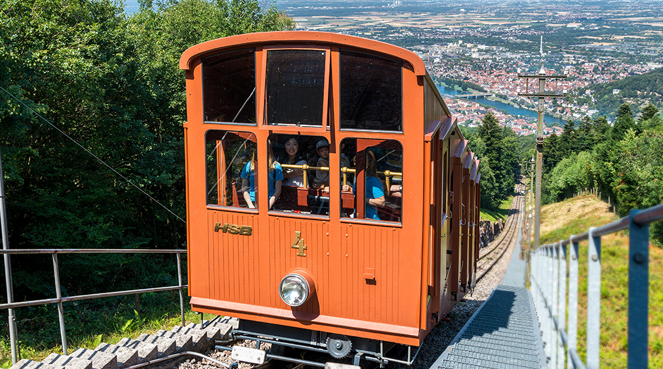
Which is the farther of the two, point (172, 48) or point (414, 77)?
point (172, 48)

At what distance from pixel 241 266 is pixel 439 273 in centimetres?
238

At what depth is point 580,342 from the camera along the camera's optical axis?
3.26m

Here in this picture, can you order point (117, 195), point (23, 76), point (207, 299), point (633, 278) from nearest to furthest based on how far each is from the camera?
point (633, 278) → point (207, 299) → point (23, 76) → point (117, 195)

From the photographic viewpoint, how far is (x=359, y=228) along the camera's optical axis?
225 inches

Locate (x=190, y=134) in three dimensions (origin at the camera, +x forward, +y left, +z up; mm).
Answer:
(6178, 1701, 605)

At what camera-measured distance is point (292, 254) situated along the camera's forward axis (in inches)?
233

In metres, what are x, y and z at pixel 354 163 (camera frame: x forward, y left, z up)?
(5.72, -0.25, 0.23)

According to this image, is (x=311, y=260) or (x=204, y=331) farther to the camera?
(x=204, y=331)

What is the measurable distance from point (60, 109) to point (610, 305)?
665 inches

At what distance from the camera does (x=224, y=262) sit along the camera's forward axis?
6.27 metres

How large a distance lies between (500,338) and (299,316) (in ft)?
9.13

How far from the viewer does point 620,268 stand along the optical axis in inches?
80.5

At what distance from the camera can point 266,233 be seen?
19.6ft

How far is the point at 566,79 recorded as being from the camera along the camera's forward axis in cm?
2496

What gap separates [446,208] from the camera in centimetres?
666

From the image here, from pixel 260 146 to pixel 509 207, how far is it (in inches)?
3158

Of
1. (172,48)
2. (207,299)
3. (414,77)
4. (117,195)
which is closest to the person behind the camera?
(414,77)

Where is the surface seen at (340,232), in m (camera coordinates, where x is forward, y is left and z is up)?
(5.75, -0.09, -0.53)

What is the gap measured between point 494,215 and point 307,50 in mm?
66794

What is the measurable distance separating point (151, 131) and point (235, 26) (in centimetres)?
1251

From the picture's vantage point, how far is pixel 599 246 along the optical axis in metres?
2.26

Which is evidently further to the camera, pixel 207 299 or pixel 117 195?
pixel 117 195
